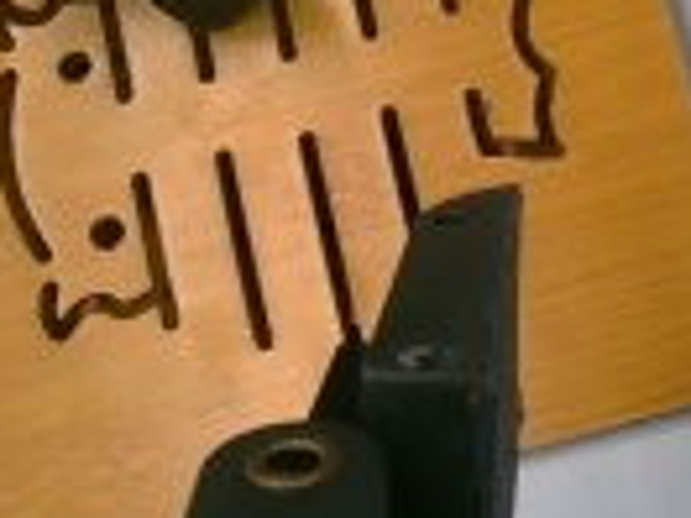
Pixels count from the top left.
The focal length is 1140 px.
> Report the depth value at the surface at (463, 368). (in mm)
75 mm
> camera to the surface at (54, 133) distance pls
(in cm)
21.5 cm
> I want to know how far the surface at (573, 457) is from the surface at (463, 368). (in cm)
12.1 cm
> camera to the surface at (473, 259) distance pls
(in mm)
92 mm
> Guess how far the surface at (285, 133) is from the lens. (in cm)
20.6 cm
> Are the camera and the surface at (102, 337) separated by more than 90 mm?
yes
